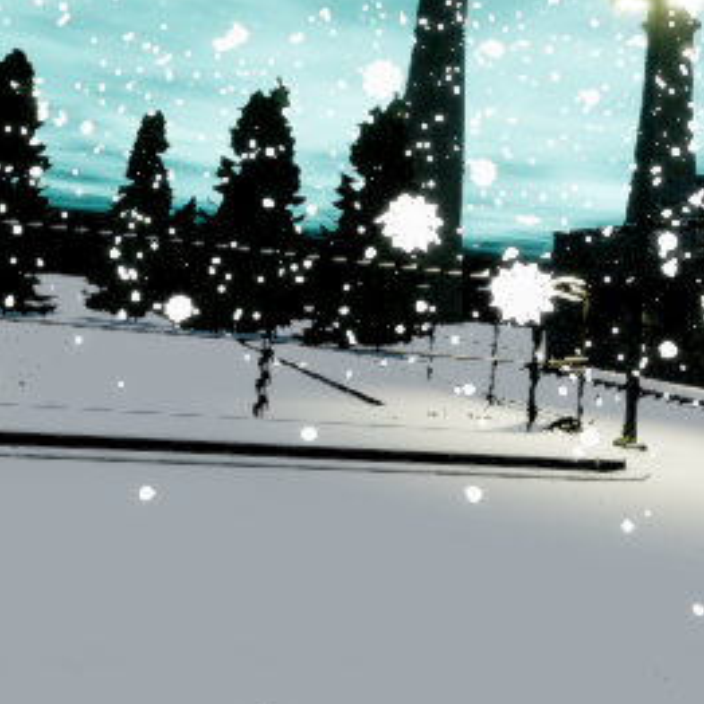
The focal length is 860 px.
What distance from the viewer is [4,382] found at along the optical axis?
17167mm

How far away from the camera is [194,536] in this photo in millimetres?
9273

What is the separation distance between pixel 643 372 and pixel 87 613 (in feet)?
134

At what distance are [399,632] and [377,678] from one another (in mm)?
890

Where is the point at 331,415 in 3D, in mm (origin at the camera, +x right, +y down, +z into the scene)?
(-383, 1079, 17356)

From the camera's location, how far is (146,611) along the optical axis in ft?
23.5

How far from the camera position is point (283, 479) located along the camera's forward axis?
487 inches

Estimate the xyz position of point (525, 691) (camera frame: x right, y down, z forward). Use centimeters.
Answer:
(119, 223, 643)

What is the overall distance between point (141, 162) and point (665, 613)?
135 feet

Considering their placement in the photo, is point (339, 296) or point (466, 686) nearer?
point (466, 686)

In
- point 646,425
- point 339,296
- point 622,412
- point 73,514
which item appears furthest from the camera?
point 339,296

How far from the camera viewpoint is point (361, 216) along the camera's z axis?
40455 millimetres

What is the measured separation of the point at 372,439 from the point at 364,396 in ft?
22.5

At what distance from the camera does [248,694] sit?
19.5 feet

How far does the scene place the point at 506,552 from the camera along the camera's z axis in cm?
989

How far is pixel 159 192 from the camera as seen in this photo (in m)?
46.1

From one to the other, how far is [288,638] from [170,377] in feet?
53.1

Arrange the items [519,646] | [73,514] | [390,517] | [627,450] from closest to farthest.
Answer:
[519,646]
[73,514]
[390,517]
[627,450]

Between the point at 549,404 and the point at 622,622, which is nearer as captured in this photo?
the point at 622,622

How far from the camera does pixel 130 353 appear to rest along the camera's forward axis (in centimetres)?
2826

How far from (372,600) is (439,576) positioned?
1.07m

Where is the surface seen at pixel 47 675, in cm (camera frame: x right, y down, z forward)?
(-190, 194, 592)

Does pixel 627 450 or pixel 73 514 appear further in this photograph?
pixel 627 450
